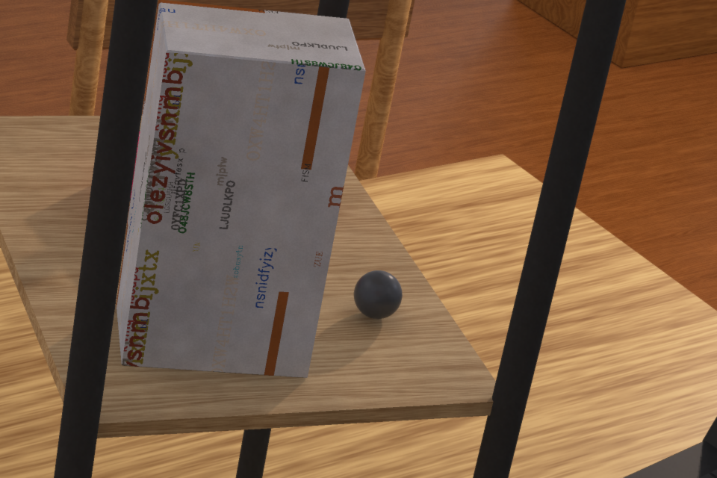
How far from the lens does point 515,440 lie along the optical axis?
45.16 inches

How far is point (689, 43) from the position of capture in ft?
14.81

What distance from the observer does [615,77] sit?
4390 millimetres

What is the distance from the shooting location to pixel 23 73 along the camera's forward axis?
396.1 centimetres

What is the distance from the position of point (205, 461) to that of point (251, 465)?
10.6 centimetres

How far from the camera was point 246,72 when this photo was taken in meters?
1.04

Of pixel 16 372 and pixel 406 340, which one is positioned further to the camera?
pixel 16 372

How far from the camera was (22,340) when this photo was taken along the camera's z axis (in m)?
1.70

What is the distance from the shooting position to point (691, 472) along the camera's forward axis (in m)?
1.68

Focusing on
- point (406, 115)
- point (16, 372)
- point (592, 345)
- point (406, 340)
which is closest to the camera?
point (406, 340)

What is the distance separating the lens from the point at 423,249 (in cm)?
193.4

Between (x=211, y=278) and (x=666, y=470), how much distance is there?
674 millimetres

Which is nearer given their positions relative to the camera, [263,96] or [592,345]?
[263,96]

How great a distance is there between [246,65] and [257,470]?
1.739ft

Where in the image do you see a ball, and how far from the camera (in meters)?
(378, 294), 1.174 meters

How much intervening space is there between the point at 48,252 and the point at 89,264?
189 millimetres

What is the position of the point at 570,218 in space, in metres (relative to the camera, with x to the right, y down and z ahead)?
(0.102, -0.010, 1.085)

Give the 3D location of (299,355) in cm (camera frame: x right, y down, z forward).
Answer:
(-2.9, 5.8, 111.9)
